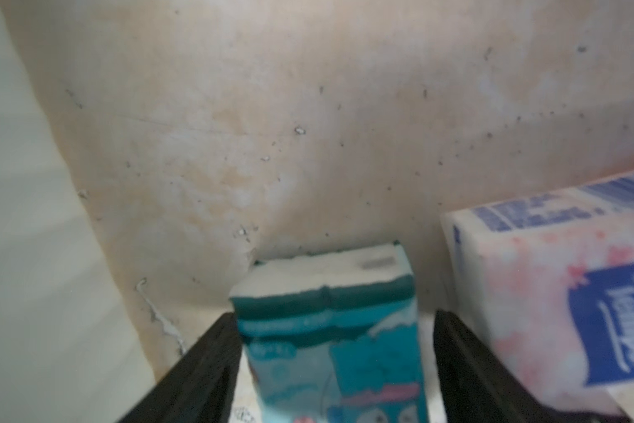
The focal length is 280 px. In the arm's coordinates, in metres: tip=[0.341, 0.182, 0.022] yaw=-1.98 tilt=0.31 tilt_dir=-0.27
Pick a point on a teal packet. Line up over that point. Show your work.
Teal packet: pixel (327, 331)
Going straight down, the gripper lands at: (327, 329)
Gap right in the image ≈ 0.001 m
Gap up in the image ≈ 0.012 m
Image right, in the arm's axes = (cos(yaw), sin(yaw)) = (cos(-1.98), sin(-1.98)) = (-0.398, -0.917)
Image up, in the arm's axes = (-sin(yaw), cos(yaw)) = (0.917, -0.398)
Move = gap right * image right + gap up * image up = 0.001 * (-0.398, -0.917) + 0.012 * (0.917, -0.398) = (0.011, -0.006) m
New position = tip + move = (0.341, 0.182) + (0.011, -0.006) = (0.352, 0.176) m
Length of the move = sqrt(0.011^2 + (-0.006)^2) = 0.013 m
Already lined up (within 0.02 m)? 0.013 < 0.02, so yes
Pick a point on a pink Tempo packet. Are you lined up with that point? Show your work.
Pink Tempo packet: pixel (586, 293)
Going straight down, the gripper lands at: (327, 329)
Gap right in the image ≈ 0.067 m
Gap up in the image ≈ 0.025 m
Image right, in the arm's axes = (cos(yaw), sin(yaw)) = (cos(-1.98), sin(-1.98)) = (-0.398, -0.917)
Image up, in the arm's axes = (-sin(yaw), cos(yaw)) = (0.917, -0.398)
Move = gap right * image right + gap up * image up = 0.067 * (-0.398, -0.917) + 0.025 * (0.917, -0.398) = (-0.004, -0.071) m
New position = tip + move = (0.341, 0.182) + (-0.004, -0.071) = (0.337, 0.111) m
Length of the move = sqrt((-0.004)^2 + (-0.071)^2) = 0.071 m
Lined up (within 0.02 m)? 0.071 >= 0.02, so no
